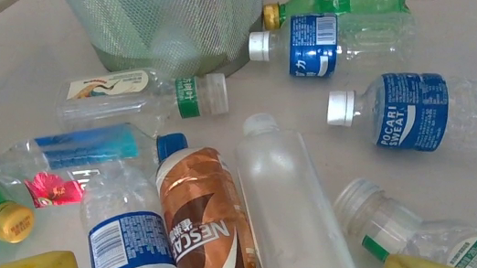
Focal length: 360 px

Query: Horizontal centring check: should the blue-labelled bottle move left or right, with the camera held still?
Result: left
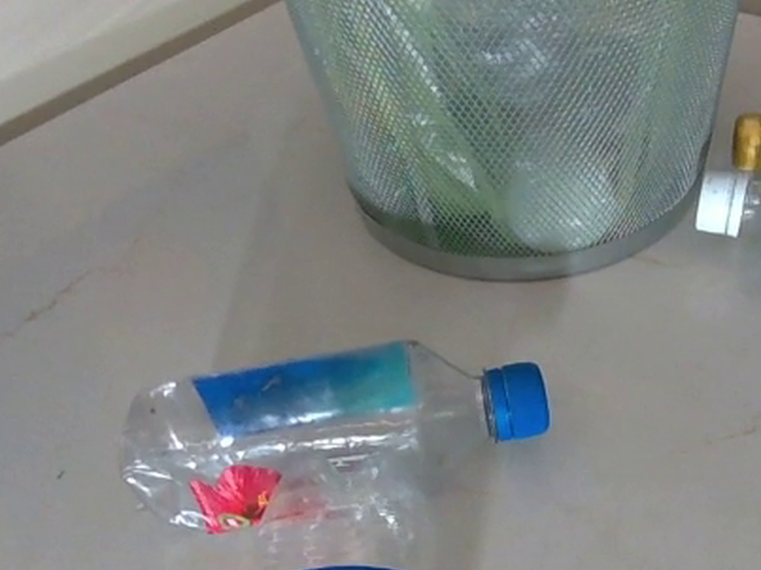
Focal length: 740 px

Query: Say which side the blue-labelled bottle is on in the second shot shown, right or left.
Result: left
